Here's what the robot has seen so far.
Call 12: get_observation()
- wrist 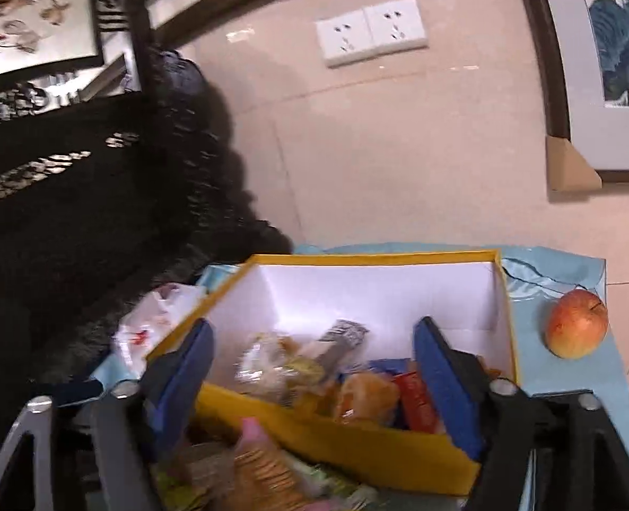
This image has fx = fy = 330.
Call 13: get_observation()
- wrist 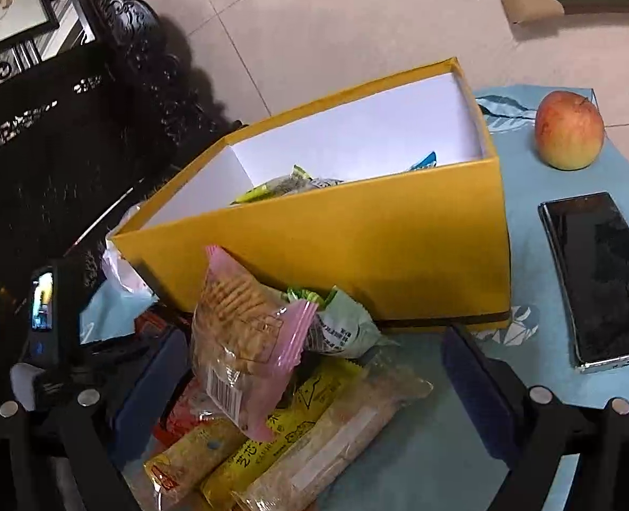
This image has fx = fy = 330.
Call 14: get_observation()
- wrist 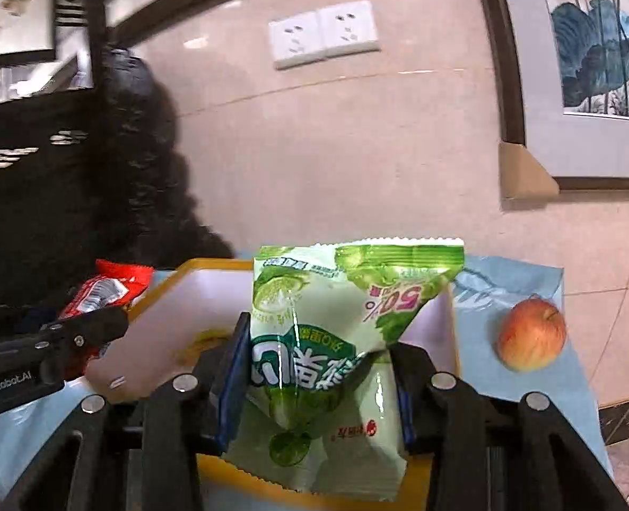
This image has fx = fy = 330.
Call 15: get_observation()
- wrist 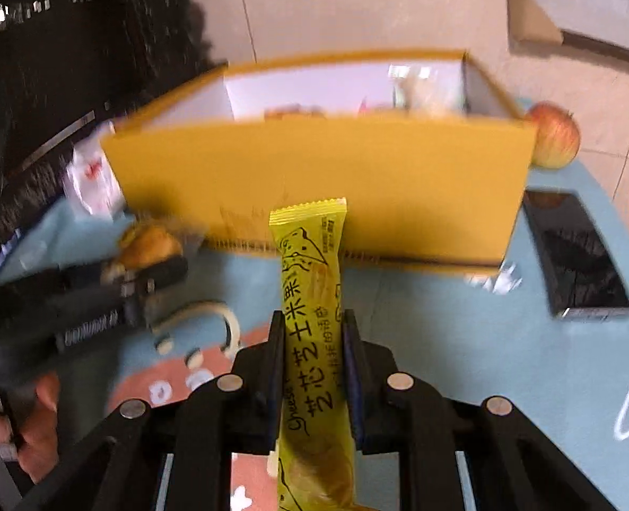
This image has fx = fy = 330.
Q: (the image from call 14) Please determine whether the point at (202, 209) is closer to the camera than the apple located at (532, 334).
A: No
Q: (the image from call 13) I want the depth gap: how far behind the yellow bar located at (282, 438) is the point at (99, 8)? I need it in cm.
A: About 24.0 cm
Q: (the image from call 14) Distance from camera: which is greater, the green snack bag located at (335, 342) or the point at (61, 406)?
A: The point at (61, 406)
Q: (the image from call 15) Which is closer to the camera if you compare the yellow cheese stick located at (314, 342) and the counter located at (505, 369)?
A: The yellow cheese stick
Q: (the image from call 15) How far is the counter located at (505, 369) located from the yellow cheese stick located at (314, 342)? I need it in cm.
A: About 13.5 cm
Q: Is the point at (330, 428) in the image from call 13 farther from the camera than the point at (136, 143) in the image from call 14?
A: No
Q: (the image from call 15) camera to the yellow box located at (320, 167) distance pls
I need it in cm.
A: About 18.9 cm
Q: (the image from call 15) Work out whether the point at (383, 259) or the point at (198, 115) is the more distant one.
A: The point at (198, 115)
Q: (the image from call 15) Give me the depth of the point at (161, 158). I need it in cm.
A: About 21.8 cm
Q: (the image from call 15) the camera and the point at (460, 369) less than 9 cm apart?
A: No
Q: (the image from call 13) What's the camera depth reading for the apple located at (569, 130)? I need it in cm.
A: About 21.0 cm
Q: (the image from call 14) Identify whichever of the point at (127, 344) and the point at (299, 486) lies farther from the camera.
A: The point at (127, 344)
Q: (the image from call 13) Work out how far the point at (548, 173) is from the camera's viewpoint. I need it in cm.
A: About 25.9 cm
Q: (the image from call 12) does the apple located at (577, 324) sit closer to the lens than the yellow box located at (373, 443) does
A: No
